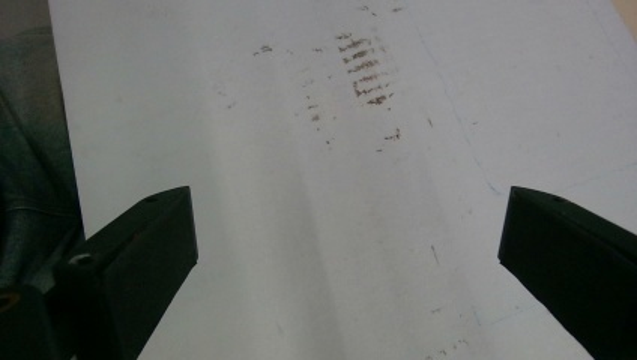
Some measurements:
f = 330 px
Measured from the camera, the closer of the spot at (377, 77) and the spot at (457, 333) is the spot at (457, 333).
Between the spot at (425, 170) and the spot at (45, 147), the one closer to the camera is the spot at (425, 170).
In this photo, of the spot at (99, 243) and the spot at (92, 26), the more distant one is the spot at (92, 26).
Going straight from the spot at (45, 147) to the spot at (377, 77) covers 381 mm.
